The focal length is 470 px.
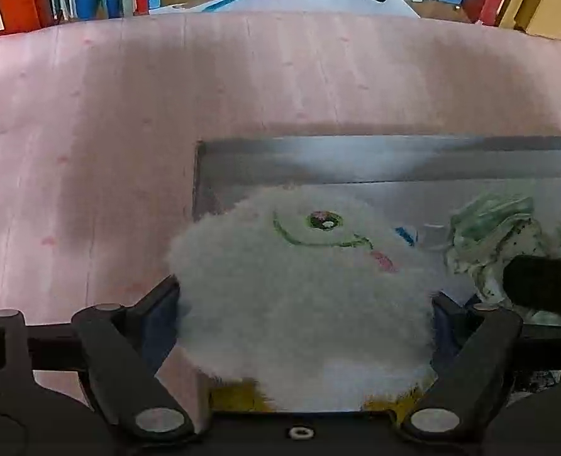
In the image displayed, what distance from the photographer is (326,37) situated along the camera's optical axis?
311mm

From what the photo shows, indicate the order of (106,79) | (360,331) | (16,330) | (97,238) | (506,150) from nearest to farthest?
(16,330) → (360,331) → (97,238) → (506,150) → (106,79)

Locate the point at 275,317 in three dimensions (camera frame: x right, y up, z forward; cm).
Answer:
(-0.2, -2.5, 12.8)

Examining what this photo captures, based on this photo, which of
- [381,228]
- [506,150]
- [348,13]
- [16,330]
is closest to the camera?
[16,330]

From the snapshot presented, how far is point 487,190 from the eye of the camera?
244 mm

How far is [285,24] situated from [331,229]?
22.3cm

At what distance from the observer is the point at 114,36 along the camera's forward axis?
0.282m

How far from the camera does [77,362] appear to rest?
3.57 inches

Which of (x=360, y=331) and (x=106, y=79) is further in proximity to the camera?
(x=106, y=79)

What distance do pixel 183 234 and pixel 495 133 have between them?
0.223m

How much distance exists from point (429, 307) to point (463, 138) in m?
0.137

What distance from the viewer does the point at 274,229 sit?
0.145 metres

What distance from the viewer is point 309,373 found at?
0.121 meters

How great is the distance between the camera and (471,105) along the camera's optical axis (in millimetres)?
289

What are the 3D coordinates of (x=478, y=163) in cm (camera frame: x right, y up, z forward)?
(10.8, 3.4, 24.0)

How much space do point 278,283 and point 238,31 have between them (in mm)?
230

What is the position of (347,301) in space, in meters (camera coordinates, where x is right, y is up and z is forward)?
(0.018, -0.020, 0.127)

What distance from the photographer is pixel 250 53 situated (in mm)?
291

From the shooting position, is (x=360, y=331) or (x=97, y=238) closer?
(x=360, y=331)

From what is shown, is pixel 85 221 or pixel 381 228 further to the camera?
pixel 85 221

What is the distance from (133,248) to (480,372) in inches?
6.73

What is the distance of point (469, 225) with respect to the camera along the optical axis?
0.182 m

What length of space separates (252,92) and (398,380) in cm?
20.2
